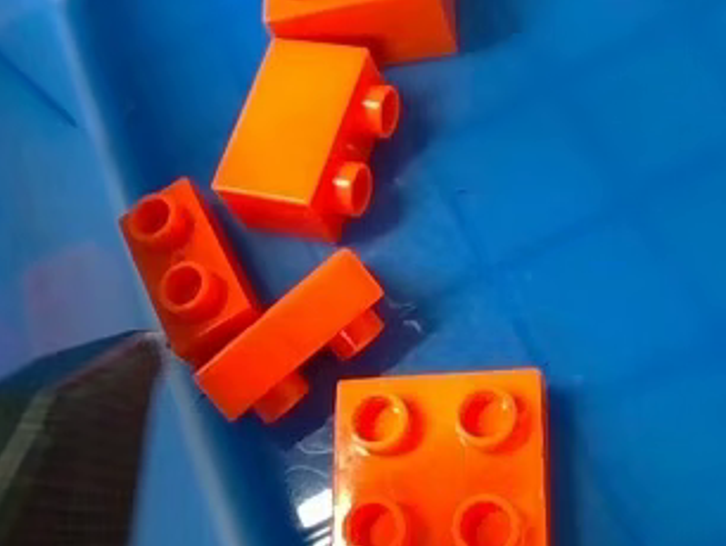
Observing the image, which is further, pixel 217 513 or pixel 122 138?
pixel 122 138

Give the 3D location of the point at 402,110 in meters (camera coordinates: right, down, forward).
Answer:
(0.007, -0.030, 0.173)

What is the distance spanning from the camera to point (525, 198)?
0.160 m

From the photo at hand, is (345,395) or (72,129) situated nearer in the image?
(345,395)

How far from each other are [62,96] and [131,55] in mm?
19

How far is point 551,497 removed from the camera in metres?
0.136

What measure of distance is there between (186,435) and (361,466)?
0.103ft

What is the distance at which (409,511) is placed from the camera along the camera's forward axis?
131 millimetres

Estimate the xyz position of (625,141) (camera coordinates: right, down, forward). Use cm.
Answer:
(4.4, -2.2, 16.0)

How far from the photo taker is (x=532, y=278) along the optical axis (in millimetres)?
153

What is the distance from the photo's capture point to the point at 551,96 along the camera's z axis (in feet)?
0.548

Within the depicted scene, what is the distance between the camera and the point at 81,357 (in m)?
0.088

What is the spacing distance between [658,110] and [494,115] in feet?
0.091

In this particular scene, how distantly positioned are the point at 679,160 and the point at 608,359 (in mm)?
37

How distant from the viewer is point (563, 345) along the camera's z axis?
0.481 feet

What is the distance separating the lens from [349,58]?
165 millimetres

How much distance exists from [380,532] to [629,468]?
0.123ft

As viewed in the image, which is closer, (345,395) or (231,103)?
(345,395)

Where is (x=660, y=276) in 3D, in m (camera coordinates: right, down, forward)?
(0.047, 0.001, 0.148)

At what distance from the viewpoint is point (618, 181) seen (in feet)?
0.514
